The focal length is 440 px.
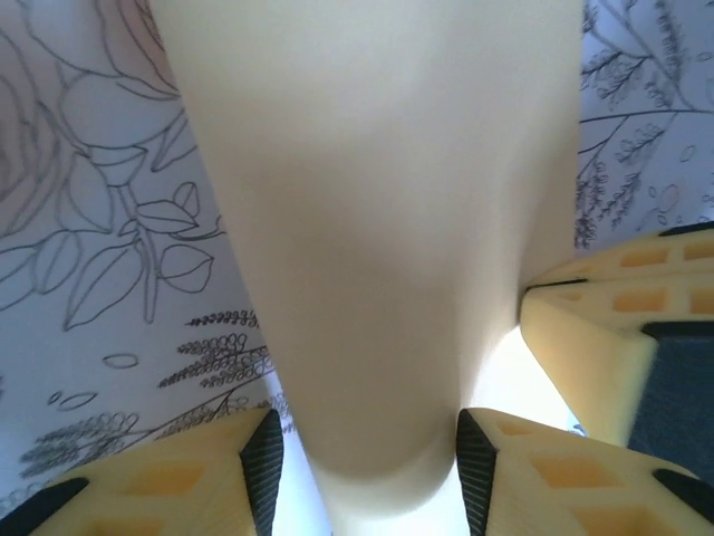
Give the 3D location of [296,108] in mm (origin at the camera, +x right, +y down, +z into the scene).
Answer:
(-11, -27, 74)

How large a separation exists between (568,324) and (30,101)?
10.6 cm

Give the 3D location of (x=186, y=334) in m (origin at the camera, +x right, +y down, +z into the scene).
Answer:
(-0.033, 0.012, 0.082)

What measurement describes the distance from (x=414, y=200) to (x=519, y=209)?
0.032 metres

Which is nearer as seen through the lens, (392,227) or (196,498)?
(196,498)

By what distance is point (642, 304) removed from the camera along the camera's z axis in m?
0.094

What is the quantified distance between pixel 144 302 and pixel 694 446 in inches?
4.12

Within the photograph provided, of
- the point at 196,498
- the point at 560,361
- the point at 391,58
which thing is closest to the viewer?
the point at 196,498

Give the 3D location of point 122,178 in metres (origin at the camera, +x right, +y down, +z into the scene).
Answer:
(-0.038, -0.014, 0.068)

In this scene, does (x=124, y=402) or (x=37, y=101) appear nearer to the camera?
(x=37, y=101)

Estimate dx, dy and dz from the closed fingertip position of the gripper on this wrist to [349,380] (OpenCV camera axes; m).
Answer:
(-0.004, -0.009, 0.005)

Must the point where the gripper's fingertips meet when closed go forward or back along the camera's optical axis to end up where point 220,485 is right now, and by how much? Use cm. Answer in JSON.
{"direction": "back", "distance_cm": 3.3}

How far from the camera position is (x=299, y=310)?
8.9 centimetres

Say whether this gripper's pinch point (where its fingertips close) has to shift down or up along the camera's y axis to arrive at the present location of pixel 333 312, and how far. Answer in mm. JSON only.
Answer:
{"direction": "up", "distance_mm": 25}

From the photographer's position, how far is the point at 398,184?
87 millimetres

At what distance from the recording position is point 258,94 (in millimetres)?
72

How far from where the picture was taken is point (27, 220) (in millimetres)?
65

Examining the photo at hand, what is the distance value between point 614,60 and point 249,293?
10.1 cm

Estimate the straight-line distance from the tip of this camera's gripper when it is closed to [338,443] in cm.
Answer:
1.6

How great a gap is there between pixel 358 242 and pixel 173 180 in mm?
36

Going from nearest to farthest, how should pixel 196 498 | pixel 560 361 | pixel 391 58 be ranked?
pixel 196 498
pixel 391 58
pixel 560 361

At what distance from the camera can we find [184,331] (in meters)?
0.081

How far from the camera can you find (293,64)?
0.072m

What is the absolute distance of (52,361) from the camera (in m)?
0.073

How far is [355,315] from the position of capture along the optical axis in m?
0.093

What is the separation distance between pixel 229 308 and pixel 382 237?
0.109 feet

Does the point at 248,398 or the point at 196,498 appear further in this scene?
the point at 248,398
